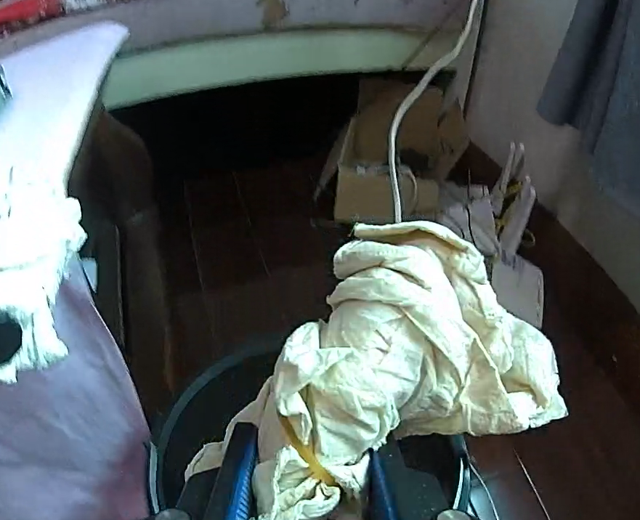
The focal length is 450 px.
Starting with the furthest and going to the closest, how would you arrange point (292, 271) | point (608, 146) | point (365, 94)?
1. point (365, 94)
2. point (292, 271)
3. point (608, 146)

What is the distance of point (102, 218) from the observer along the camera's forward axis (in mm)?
736

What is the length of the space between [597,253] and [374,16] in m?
0.618

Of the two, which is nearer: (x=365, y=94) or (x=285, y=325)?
(x=285, y=325)

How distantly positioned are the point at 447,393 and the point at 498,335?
2.2 centimetres

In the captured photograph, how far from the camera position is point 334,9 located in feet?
2.471

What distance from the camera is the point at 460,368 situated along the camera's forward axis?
9.0 cm

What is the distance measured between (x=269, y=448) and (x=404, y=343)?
0.039 metres

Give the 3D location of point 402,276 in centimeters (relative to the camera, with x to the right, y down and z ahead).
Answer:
(1.8, 0.3, 10.0)

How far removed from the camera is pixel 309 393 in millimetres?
93

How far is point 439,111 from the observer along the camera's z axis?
97.9cm

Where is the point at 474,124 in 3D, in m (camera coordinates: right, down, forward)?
(0.373, -0.339, 1.016)

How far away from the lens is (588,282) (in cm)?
73.7

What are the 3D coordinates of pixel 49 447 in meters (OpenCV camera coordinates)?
(-0.240, 0.158, 0.317)

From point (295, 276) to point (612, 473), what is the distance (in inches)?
24.59

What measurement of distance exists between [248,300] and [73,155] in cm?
52.2

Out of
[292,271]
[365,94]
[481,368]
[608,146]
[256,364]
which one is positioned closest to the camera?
[481,368]

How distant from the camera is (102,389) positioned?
0.972 ft

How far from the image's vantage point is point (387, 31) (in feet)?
2.694

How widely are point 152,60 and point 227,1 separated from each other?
16.7 cm

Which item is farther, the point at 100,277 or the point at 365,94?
the point at 365,94

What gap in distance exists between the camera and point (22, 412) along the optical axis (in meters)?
0.280

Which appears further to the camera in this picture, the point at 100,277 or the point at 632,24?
the point at 100,277
